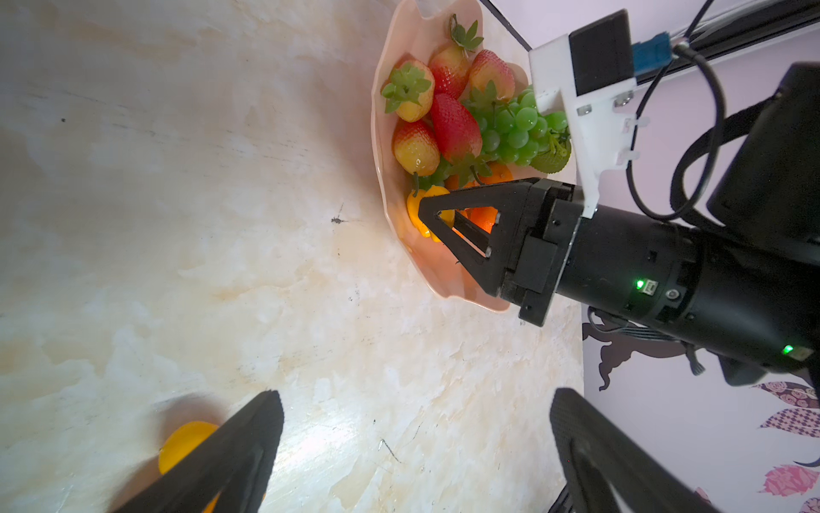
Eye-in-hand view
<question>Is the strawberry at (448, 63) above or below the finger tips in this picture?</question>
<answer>above</answer>
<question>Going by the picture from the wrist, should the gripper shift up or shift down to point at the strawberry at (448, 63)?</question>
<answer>up</answer>
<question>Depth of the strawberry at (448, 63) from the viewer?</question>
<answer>about 24.1 cm</answer>
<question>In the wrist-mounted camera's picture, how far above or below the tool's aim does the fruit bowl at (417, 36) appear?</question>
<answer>up: 12.3 cm</answer>
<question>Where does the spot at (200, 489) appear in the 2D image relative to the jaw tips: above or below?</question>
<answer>below</answer>
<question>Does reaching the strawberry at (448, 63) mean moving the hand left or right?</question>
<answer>right</answer>
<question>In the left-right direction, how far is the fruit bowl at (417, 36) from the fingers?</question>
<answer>right: 0.4 cm</answer>
